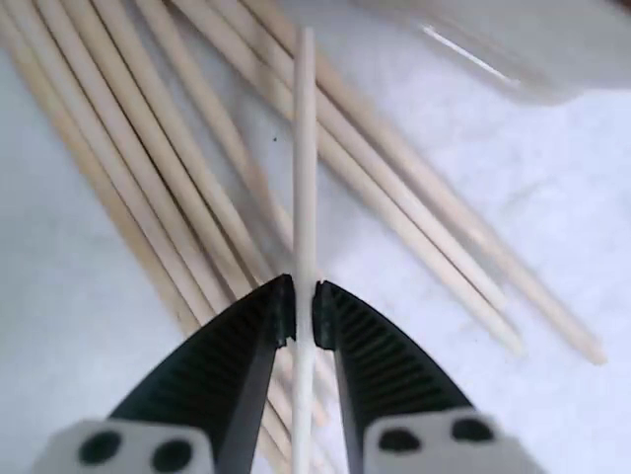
distance from camera to the spot at (35, 234) = 15 cm
the single wooden chopstick at (306, 148) distance from viewpoint = 14 cm
depth reading for the spot at (470, 39) = 14 cm
sensor-to-spot at (115, 63) distance = 14 cm
